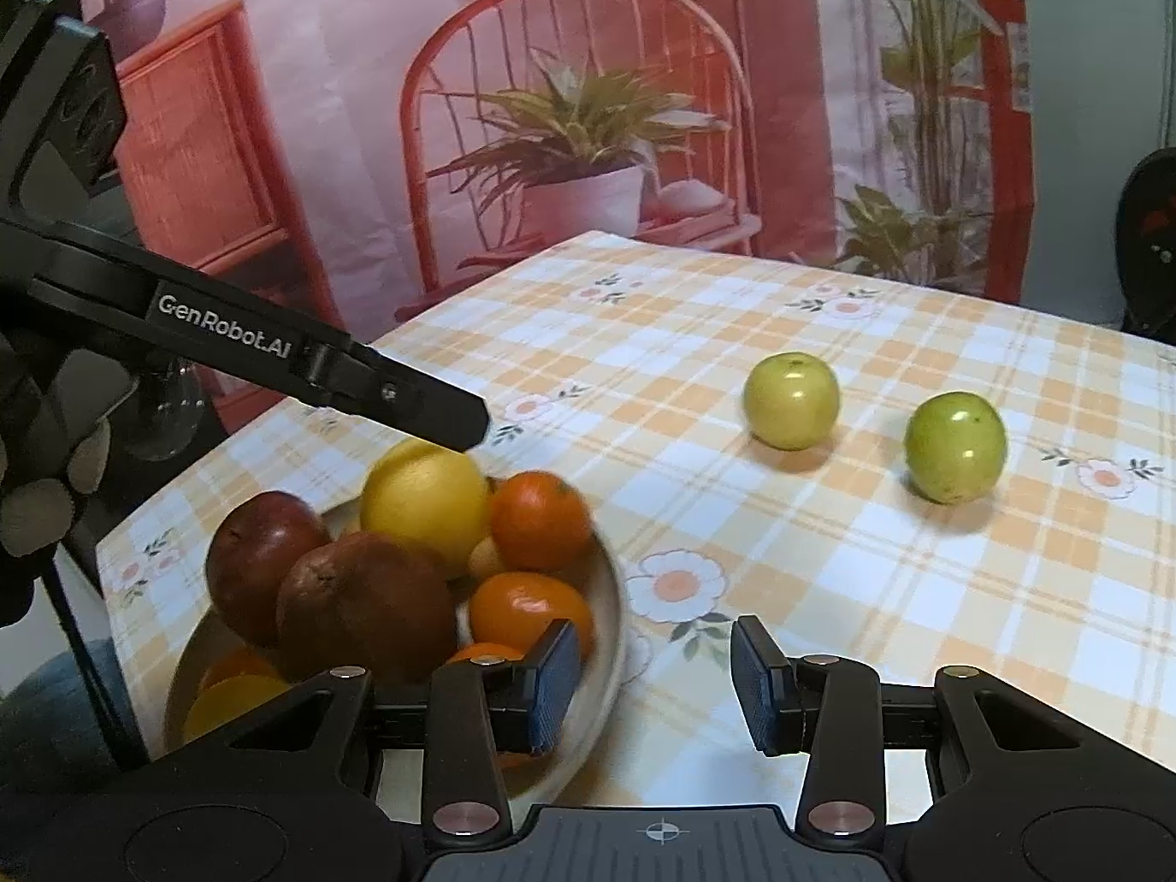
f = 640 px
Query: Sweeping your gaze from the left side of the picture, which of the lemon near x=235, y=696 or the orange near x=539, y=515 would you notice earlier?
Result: the lemon
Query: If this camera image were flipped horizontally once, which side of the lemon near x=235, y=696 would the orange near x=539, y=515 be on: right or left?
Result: left
